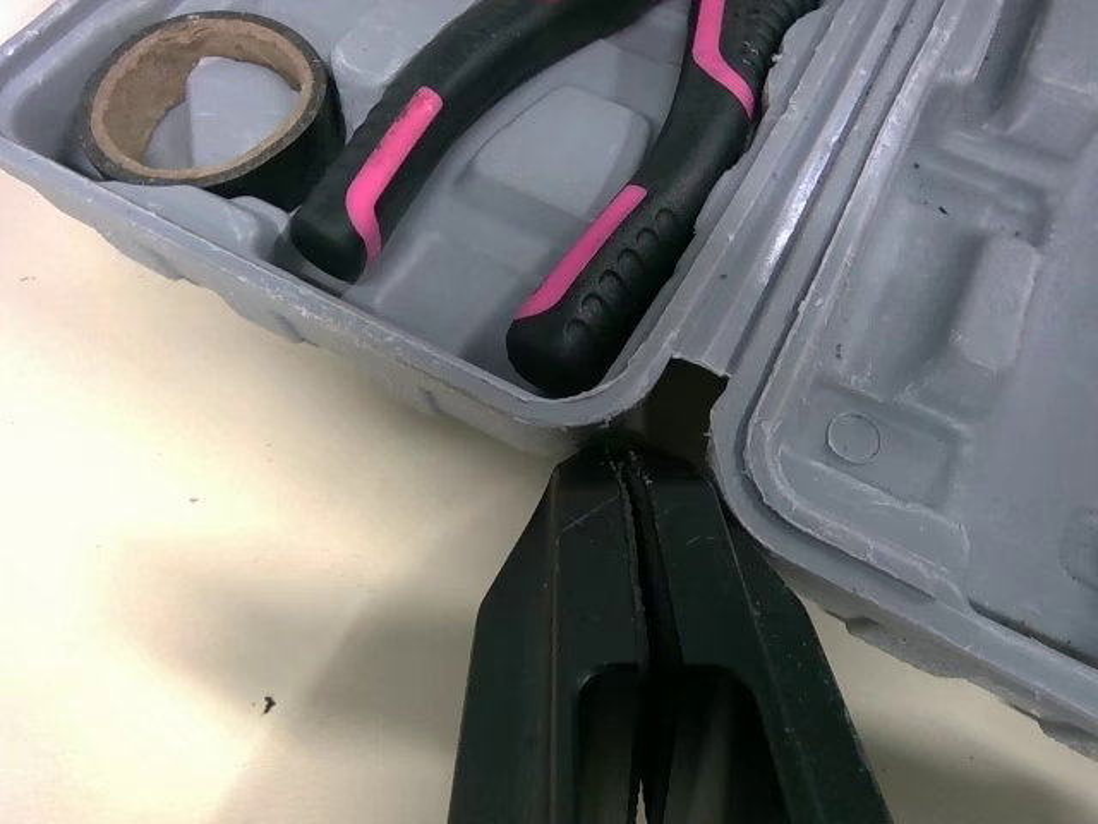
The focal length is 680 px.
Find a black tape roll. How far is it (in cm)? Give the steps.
Position in the image: (290, 139)
Edge pixels: (90, 82), (340, 123)
Apparent span = sqrt((340 - 90)**2 + (123 - 82)**2) = 253 px
Actual span ~ 3.9 cm
Distance = focal length * actual span / apparent span = 680 * 3.9 / 253 = 10.5 cm
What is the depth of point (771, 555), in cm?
7.4
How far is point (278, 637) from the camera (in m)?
0.094
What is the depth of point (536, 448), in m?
0.089
